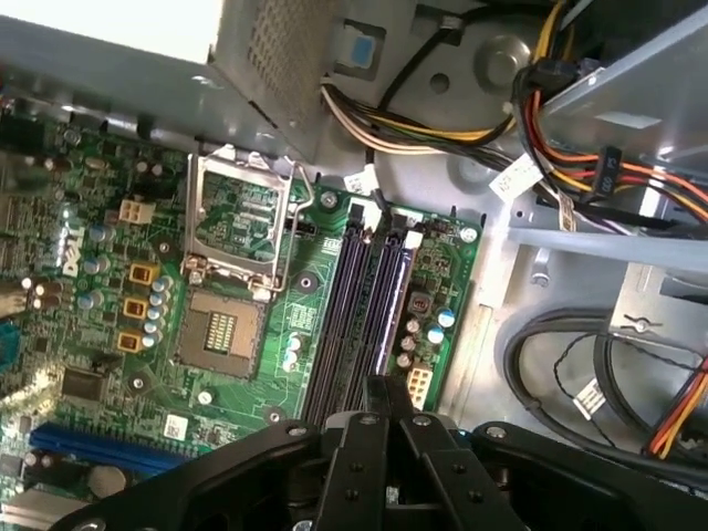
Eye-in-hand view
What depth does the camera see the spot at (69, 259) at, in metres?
about 0.224 m
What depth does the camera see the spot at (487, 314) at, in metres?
about 0.239 m
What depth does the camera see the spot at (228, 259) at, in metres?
about 0.216 m
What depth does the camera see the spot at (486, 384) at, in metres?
about 0.244 m
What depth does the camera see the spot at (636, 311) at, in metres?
about 0.179 m
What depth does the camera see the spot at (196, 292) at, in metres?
about 0.223 m
